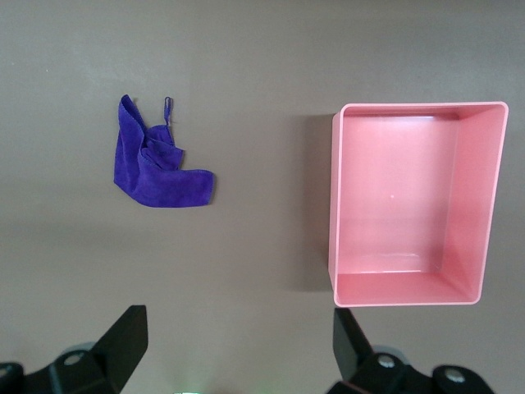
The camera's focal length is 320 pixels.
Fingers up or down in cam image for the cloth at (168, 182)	up
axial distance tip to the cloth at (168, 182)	401 mm
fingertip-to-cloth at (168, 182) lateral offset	left 153 mm
